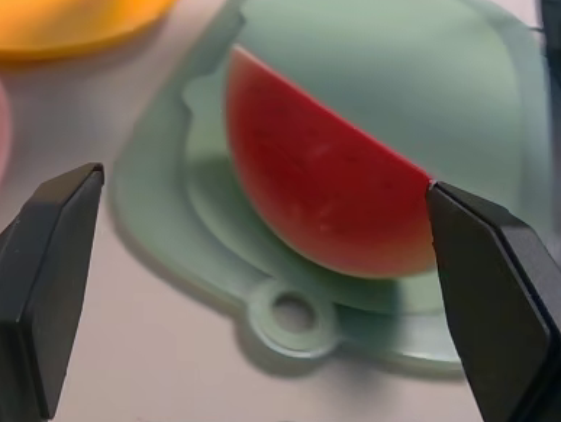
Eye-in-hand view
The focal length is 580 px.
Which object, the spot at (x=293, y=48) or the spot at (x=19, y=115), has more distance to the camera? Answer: the spot at (x=293, y=48)
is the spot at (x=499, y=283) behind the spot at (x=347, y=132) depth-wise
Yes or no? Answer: no
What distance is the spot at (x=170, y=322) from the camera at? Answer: 9.5 in
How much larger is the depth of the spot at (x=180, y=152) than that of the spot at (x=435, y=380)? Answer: 1.9 in
